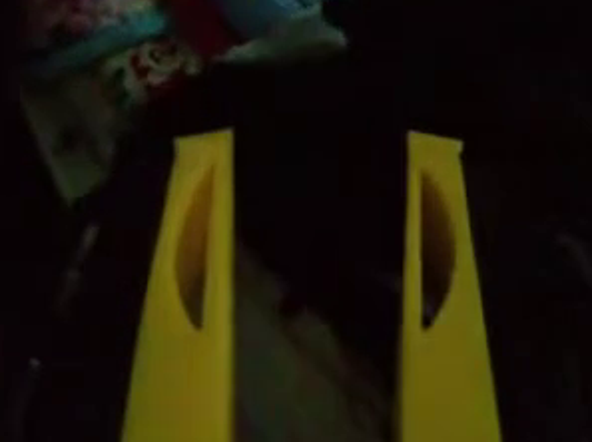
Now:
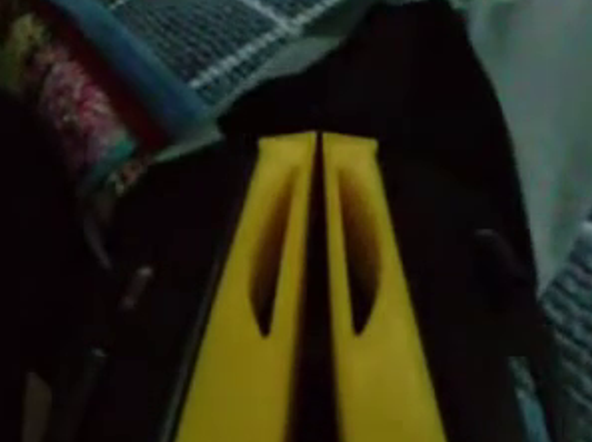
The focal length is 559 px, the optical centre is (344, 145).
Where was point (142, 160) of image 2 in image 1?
[177, 51]
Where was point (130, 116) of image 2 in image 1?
out of view
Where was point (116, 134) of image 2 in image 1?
out of view
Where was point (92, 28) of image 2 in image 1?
out of view
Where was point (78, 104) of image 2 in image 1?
out of view
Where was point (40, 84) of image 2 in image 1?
out of view
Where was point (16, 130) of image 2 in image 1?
out of view
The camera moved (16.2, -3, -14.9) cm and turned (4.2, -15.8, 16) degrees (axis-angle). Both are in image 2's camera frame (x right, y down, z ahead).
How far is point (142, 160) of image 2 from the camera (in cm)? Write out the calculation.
Match in image 1: (177, 51)
Lens distortion: too large to triangulate
Depth ≈ 47.0 cm
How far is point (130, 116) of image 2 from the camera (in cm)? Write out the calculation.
Match in image 1: out of view, so can't triangulate
Depth ≈ 50.3 cm
